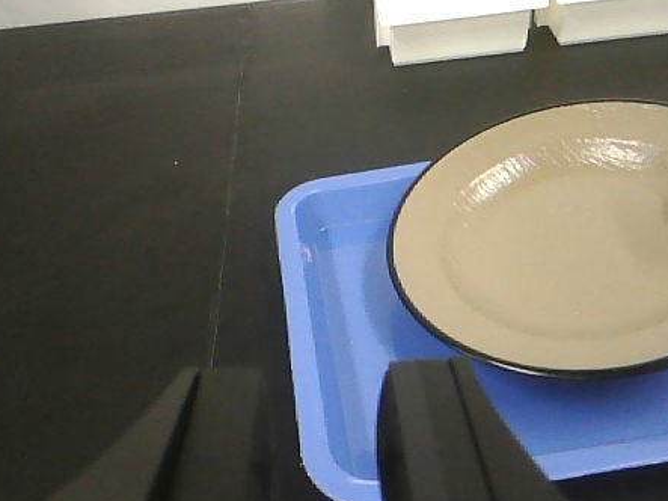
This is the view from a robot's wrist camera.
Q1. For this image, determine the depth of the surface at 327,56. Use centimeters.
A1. 76 centimetres

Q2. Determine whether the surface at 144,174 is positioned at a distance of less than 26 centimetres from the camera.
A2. Nope

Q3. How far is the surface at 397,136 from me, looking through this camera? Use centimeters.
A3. 63 centimetres

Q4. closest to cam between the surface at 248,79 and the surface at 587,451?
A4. The surface at 587,451

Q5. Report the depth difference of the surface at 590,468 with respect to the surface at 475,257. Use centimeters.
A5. -11 centimetres

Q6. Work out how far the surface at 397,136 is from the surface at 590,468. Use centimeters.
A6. 35 centimetres

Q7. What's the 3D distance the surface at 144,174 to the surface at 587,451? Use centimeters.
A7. 42 centimetres

